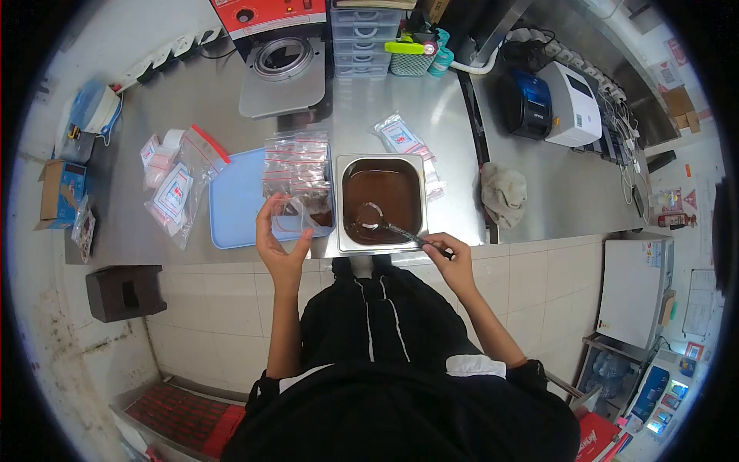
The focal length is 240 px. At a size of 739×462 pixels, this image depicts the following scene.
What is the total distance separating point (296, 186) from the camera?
45.9 cm

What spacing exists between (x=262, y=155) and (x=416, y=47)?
0.406 meters

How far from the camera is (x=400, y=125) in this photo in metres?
0.493

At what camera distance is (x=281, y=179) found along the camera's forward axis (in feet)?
1.504

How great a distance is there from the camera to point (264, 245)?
283 millimetres

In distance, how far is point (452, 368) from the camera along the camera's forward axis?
18.5 centimetres

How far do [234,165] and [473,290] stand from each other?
555 mm

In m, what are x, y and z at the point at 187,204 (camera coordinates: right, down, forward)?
(-0.444, -0.081, 0.447)

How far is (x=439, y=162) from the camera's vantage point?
0.984 m

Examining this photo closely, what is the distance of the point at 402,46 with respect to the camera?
1.192 ft

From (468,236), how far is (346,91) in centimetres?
86.2

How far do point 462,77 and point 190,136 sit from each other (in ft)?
2.495

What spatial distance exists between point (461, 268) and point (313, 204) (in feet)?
1.010

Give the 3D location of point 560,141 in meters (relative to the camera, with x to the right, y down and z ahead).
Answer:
(0.539, -0.271, 0.461)

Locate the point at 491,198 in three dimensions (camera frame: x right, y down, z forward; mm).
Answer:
(282, -89, 489)

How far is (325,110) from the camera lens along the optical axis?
618 millimetres

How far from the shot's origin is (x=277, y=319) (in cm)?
31.8
